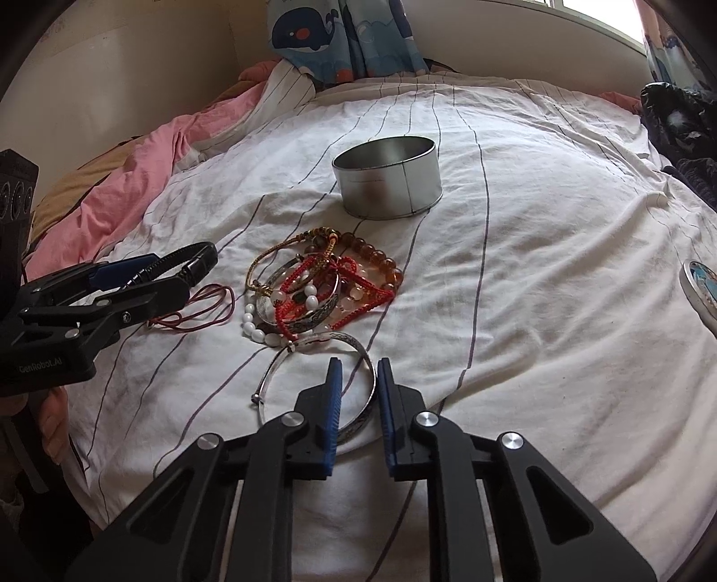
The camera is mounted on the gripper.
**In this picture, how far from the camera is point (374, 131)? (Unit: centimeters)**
43.1 cm

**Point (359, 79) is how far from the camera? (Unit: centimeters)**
74.8 cm

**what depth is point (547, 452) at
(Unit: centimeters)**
7.8 cm

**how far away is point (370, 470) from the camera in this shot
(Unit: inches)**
3.7 in

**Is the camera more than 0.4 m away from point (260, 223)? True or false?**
false

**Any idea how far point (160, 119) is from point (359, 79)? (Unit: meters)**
0.743 m

